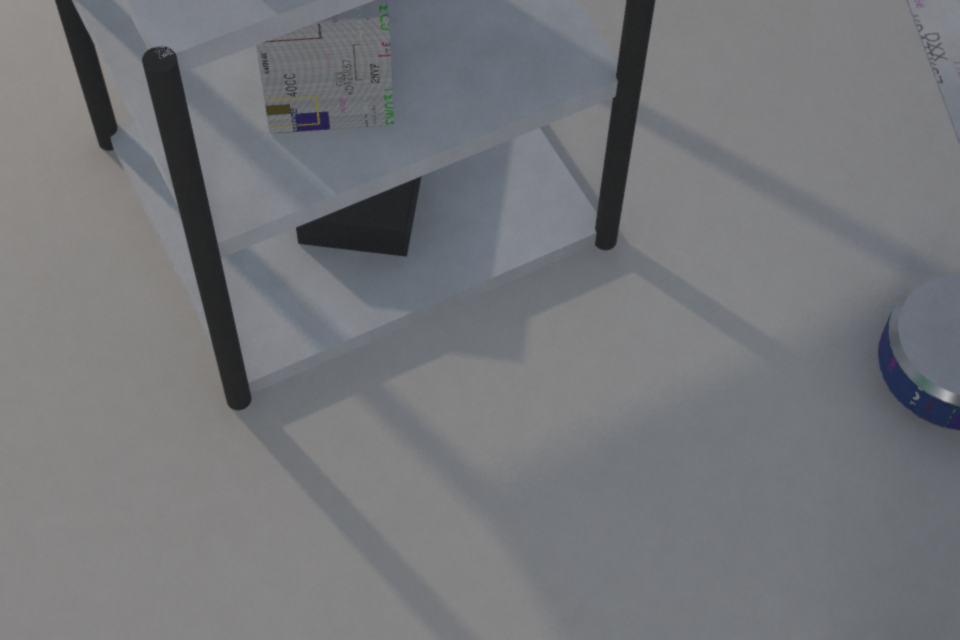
How far away from the viewer does pixel [420, 193] sit?
(A) 24.3 cm (B) 48.1 cm (C) 189.0 cm (D) 95.3 cm
Answer: (D)
If I'm looking through this camera, how far away is pixel [570, 201]?
(A) 46.1 cm (B) 10.8 cm (C) 95.2 cm (D) 22.3 cm
Answer: (C)
Say how far pixel [426, 171] is from pixel [420, 193].
(A) 5.6 cm (B) 14.8 cm (C) 9.1 cm
Answer: (B)
